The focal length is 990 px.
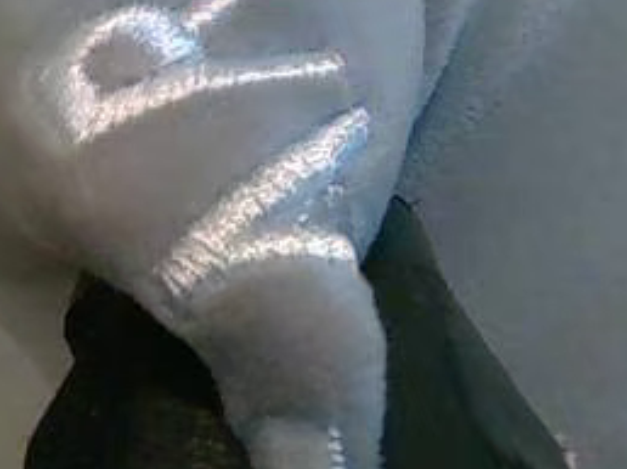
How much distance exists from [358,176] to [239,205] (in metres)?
0.011

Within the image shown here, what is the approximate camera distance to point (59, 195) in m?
0.069

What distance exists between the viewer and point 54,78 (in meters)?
0.071

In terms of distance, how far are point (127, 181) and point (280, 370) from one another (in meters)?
0.016

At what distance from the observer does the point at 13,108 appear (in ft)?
0.239

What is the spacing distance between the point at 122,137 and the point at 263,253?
0.013 meters

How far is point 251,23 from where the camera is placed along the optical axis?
3.01 inches

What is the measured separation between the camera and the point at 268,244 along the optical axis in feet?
0.210

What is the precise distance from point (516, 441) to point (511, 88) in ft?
0.177

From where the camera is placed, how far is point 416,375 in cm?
6.5

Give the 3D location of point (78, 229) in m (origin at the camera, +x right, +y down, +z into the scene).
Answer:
(-0.016, 0.000, 0.068)

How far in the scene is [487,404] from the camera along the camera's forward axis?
0.065m

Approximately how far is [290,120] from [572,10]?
0.175 ft

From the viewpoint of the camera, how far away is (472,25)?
0.107m

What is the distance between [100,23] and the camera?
0.242 feet

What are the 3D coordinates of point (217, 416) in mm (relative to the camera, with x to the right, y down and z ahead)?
(-6, 11, 63)

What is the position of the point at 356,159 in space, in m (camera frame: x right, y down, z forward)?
(0.003, -0.005, 0.072)

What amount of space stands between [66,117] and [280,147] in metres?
0.015
